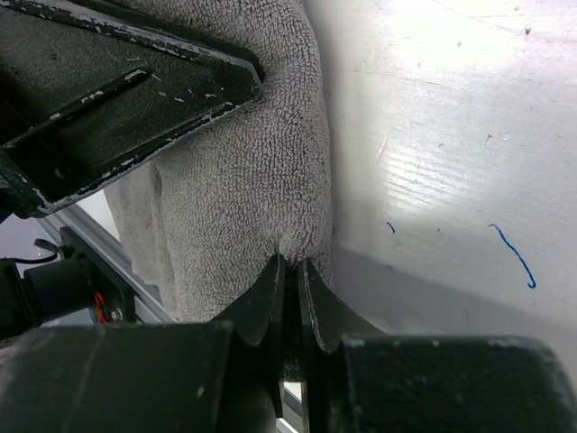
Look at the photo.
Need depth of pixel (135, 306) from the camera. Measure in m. 0.37 metres.
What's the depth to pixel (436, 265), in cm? 13 centimetres.
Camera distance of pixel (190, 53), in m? 0.11 metres.
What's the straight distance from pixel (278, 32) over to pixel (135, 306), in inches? 13 inches.
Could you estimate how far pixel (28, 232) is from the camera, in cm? 62 centimetres.
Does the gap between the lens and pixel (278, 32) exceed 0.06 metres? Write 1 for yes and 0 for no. 1
